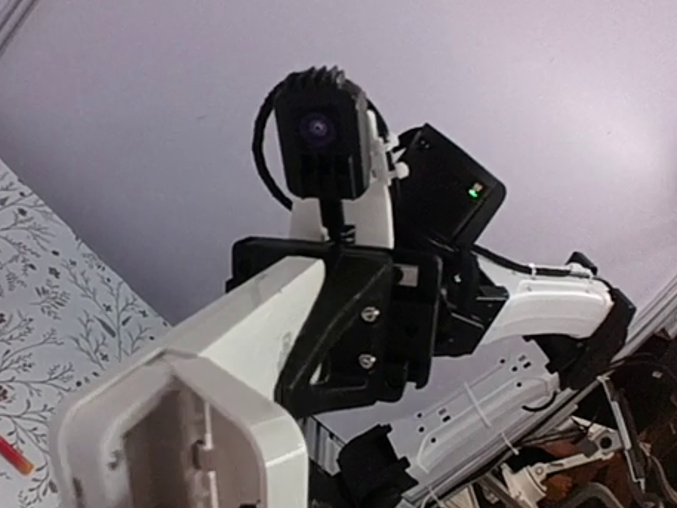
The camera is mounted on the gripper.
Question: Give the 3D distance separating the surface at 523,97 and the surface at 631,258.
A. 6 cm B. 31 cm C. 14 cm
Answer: B.

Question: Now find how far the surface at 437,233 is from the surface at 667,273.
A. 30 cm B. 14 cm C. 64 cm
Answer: C.

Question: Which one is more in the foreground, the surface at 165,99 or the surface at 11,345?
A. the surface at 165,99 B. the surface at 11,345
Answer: B.

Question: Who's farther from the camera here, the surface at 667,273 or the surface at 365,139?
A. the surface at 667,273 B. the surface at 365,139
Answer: A.

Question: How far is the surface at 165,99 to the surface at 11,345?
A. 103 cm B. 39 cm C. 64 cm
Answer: B.

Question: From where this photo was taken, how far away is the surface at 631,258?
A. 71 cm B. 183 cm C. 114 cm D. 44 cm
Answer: A.

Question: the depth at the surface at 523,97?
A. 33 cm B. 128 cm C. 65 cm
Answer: C.

